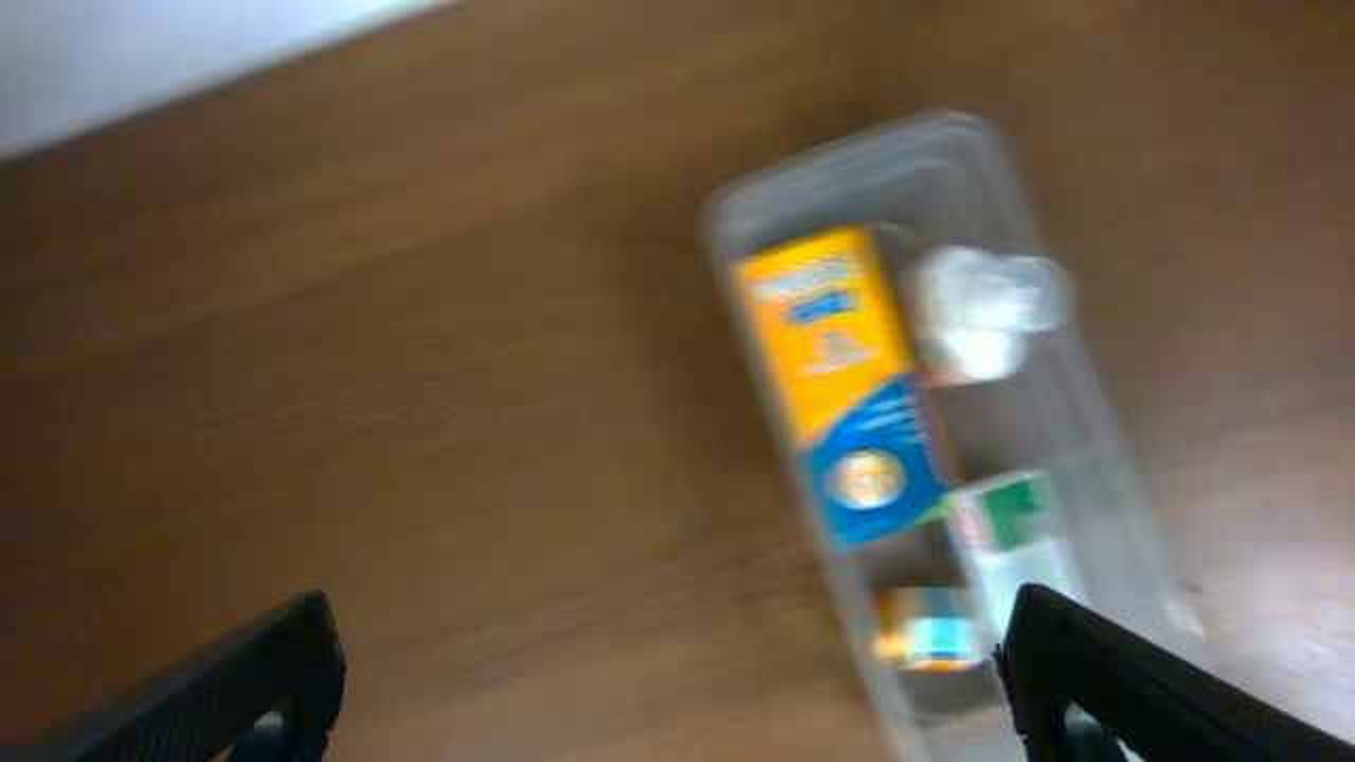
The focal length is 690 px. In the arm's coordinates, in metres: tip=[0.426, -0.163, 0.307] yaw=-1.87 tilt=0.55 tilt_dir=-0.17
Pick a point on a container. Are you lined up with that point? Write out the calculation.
Container: at (958, 197)
Going straight down, the gripper lands at: (719, 487)
Gap right in the picture ≈ 0.142 m
Gap up in the picture ≈ 0.174 m
Picture right, in the arm's axes = (cos(yaw), sin(yaw)) = (cos(-1.87), sin(-1.87)) = (-0.295, -0.956)
Picture up, in the arm's axes = (-sin(yaw), cos(yaw)) = (0.956, -0.295)
Move = gap right · picture right + gap up · picture up = 0.142 · (-0.295, -0.956) + 0.174 · (0.956, -0.295) = (0.124, -0.187) m
New position = tip + move = (0.426, -0.163) + (0.124, -0.187) = (0.550, -0.350) m
Length of the move = √(0.124² + (-0.187)²) = 0.224 m
Lined up (within 0.02 m)? 0.224 ≥ 0.02, so no
